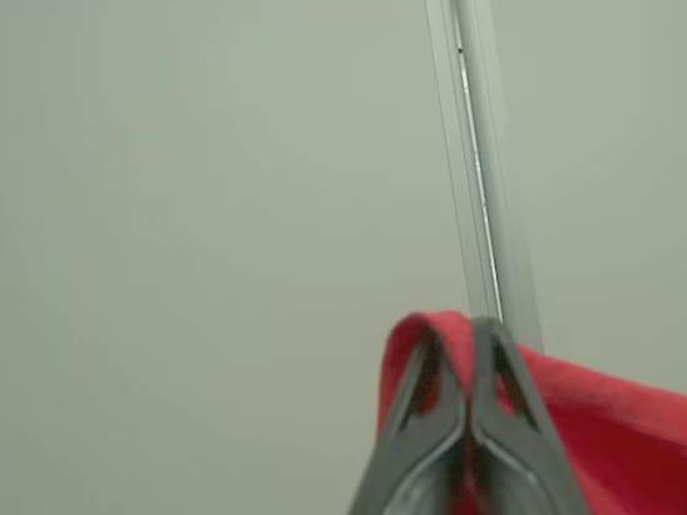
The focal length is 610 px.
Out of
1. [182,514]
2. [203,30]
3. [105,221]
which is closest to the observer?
[182,514]

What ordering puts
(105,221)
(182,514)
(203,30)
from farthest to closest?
(203,30) > (105,221) > (182,514)

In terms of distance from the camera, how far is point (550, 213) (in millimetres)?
645

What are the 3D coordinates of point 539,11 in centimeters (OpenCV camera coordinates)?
(22.5, -28.6, 69.5)

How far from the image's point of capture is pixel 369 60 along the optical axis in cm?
67.4

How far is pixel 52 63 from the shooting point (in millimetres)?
650

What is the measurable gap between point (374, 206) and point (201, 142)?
0.176 meters

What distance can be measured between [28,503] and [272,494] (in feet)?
0.649

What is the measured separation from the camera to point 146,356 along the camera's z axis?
0.596 metres

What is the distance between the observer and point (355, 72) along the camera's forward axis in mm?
671

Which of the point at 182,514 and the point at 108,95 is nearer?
the point at 182,514

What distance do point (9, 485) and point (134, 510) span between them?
0.333 ft

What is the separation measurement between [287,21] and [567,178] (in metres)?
0.339

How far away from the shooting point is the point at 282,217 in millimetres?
632

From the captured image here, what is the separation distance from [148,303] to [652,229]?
52.6 centimetres

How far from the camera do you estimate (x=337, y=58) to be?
673 millimetres

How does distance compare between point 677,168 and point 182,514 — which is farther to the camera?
point 677,168

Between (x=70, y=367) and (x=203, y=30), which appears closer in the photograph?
(x=70, y=367)

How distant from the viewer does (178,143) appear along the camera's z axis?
2.105ft

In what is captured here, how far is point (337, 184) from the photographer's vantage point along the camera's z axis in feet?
2.111

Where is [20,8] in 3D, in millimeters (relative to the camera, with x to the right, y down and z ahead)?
(-299, -235, 660)

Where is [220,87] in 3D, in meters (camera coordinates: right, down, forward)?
(-0.118, -0.168, 0.657)

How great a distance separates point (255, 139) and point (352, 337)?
0.219m
